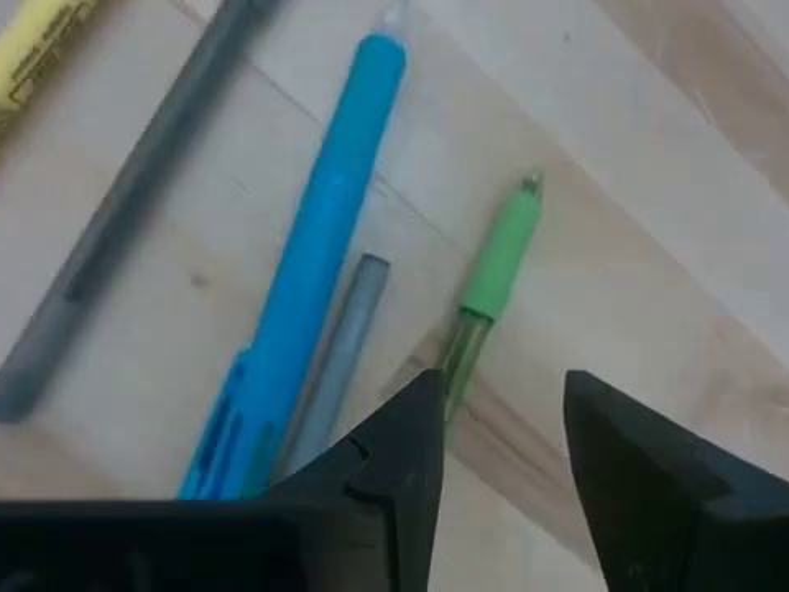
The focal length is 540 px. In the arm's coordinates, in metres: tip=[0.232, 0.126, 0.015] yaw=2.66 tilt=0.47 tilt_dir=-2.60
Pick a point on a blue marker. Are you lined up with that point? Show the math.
Blue marker: at (313, 247)
Spot straight below the gripper: (465, 374)
Error right in the image ~ -0.039 m
Error up in the image ~ 0.032 m
Image right, in the arm's axes = (cos(yaw), sin(yaw)) = (cos(2.66), sin(2.66)) = (-0.886, 0.463)
Image up, in the arm's axes = (-sin(yaw), cos(yaw)) = (-0.463, -0.886)
Move = error right * image right + error up * image up = -0.039 * (-0.886, 0.463) + 0.032 * (-0.463, -0.886) = (0.020, -0.046) m
Target = tip + move = (0.232, 0.126) + (0.020, -0.046) = (0.252, 0.080) m
Distance to move = sqrt(0.020**2 + (-0.046)**2) = 0.050 m
Lined up (within 0.02 m)? 0.050 >= 0.02, so no
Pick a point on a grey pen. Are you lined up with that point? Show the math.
Grey pen: at (125, 231)
Spot straight below the gripper: (465, 374)
Error right in the image ~ -0.082 m
Error up in the image ~ 0.035 m
Image right, in the arm's axes = (cos(yaw), sin(yaw)) = (cos(2.66), sin(2.66)) = (-0.886, 0.463)
Image up, in the arm's axes = (-sin(yaw), cos(yaw)) = (-0.463, -0.886)
Move = error right * image right + error up * image up = -0.082 * (-0.886, 0.463) + 0.035 * (-0.463, -0.886) = (0.056, -0.069) m
Target = tip + move = (0.232, 0.126) + (0.056, -0.069) = (0.288, 0.057) m
Distance to move = sqrt(0.056**2 + (-0.069)**2) = 0.089 m
Lined up (within 0.02 m)? 0.089 >= 0.02, so no
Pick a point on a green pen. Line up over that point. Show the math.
Green pen: at (495, 270)
Spot straight below the gripper: (465, 374)
Error right in the image ~ 0.008 m
Error up in the image ~ 0.028 m
Image right, in the arm's axes = (cos(yaw), sin(yaw)) = (cos(2.66), sin(2.66)) = (-0.886, 0.463)
Image up, in the arm's axes = (-sin(yaw), cos(yaw)) = (-0.463, -0.886)
Move = error right * image right + error up * image up = 0.008 * (-0.886, 0.463) + 0.028 * (-0.463, -0.886) = (-0.020, -0.021) m
Target = tip + move = (0.232, 0.126) + (-0.020, -0.021) = (0.212, 0.105) m
Distance to move = sqrt((-0.020)**2 + (-0.021)**2) = 0.029 m
Lined up before moving (within 0.02 m)? 0.029 >= 0.02, so no
